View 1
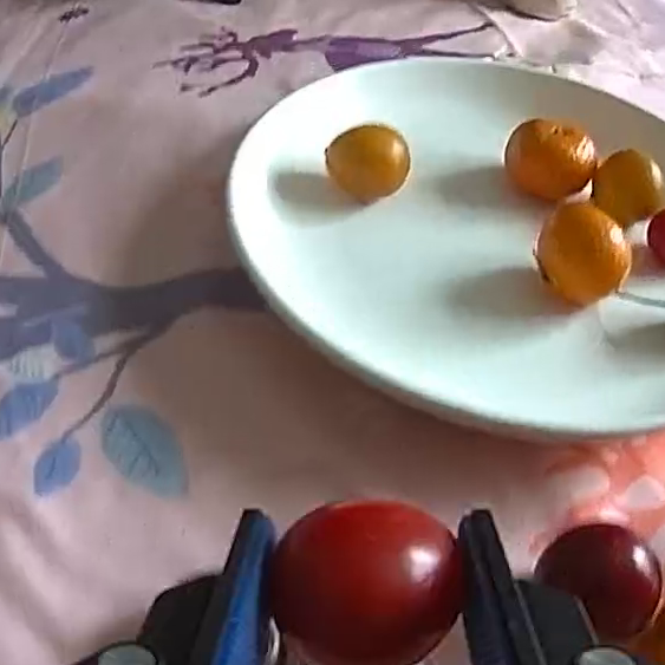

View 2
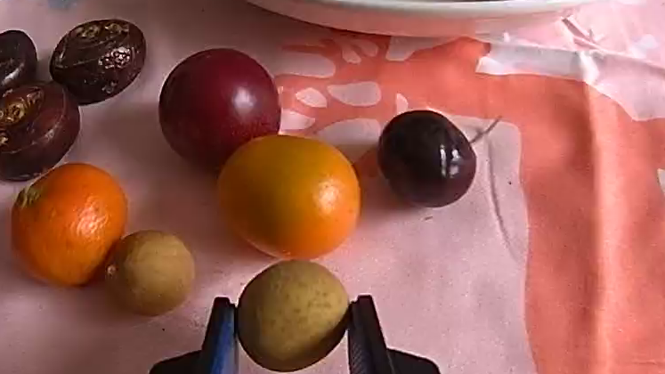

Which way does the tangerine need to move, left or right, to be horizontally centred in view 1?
left
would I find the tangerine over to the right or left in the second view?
left
